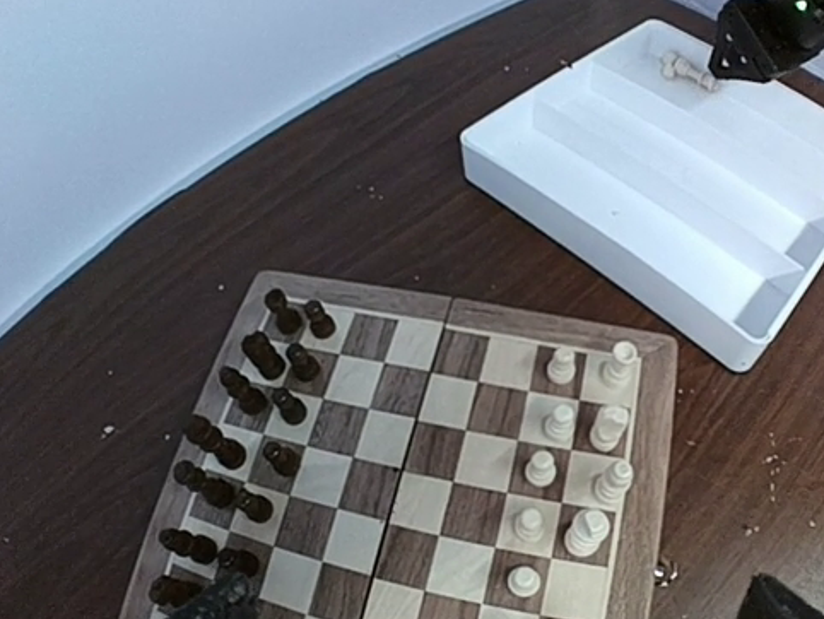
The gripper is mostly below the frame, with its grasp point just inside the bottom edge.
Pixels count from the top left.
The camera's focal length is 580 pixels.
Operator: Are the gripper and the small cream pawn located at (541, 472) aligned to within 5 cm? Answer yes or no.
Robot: No
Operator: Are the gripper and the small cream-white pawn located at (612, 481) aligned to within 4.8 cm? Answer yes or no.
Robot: No
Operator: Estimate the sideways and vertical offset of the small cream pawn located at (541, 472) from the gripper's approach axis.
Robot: You'd move 0.8 in right and 4.1 in down.
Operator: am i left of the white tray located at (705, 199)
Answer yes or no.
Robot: Yes
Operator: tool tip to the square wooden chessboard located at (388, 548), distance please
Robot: Around 8.2 in, I'd say.
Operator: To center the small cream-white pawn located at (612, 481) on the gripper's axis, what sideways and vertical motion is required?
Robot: Shift 2.1 in right and 3.7 in down.
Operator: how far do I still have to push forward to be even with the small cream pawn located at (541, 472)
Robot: About 6.5 in along the axis.
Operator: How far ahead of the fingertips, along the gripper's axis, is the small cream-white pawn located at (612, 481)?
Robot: 5.7 in forward.
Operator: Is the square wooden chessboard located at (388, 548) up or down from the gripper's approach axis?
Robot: Shift down.
